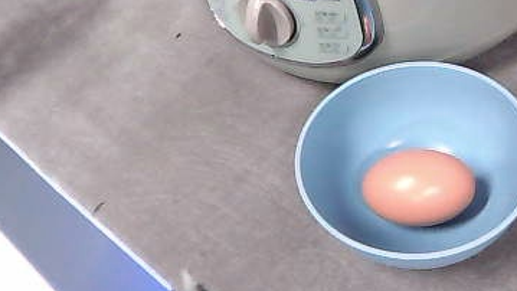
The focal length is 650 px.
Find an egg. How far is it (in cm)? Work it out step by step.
Location: (416, 187)
Opposite edges: (418, 149), (418, 225)
Size in the image = 225 - 149 = 76 px
Actual size: about 4.2 cm
Depth = focal length * actual size / size in the image = 650 * 4.2 / 76 = 35.9 cm
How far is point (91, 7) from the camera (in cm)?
57.0
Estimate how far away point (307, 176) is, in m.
0.365
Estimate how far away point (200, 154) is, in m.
0.453
